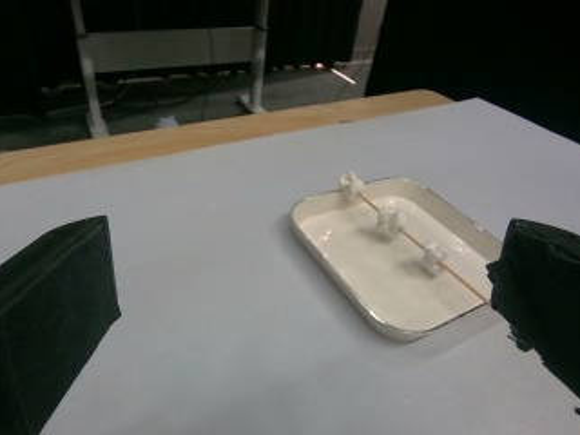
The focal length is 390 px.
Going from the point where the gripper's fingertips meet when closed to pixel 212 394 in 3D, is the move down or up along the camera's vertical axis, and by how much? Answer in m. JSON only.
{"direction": "down", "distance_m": 0.092}

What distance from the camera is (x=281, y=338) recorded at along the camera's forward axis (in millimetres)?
252

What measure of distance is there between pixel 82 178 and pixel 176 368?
21.9 cm

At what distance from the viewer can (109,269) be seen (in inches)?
3.30

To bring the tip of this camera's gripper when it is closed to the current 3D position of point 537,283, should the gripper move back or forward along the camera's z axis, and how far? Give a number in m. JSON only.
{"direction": "back", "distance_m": 0.035}

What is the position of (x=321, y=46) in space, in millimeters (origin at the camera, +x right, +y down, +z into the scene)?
(200, -1101, 2532)

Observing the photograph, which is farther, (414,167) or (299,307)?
(414,167)

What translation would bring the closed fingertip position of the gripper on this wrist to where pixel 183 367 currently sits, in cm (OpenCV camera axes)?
(-6.6, 8.1, 11.3)

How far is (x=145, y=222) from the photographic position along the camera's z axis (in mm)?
319

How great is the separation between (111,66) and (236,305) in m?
1.63

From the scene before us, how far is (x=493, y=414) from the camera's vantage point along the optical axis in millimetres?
234

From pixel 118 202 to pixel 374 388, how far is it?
250mm

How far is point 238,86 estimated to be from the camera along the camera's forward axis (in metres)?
2.13

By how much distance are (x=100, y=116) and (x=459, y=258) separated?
1649mm

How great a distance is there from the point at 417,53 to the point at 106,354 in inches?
44.52

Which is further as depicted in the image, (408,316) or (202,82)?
(202,82)

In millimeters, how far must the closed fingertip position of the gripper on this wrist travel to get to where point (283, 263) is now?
194

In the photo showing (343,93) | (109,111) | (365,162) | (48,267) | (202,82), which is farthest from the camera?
(343,93)

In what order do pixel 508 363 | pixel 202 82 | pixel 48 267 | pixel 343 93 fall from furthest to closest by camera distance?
pixel 343 93
pixel 202 82
pixel 508 363
pixel 48 267

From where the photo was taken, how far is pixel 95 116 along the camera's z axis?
1575 millimetres

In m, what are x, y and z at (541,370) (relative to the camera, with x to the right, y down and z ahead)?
(0.162, 0.099, 0.263)

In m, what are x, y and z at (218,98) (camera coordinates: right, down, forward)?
(-0.367, -0.606, 1.980)

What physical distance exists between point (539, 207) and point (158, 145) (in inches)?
16.45

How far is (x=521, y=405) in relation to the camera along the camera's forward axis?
241mm

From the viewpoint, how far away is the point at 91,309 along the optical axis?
0.253ft

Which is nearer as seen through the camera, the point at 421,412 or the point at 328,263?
the point at 421,412

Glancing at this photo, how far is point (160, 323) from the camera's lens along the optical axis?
0.25m
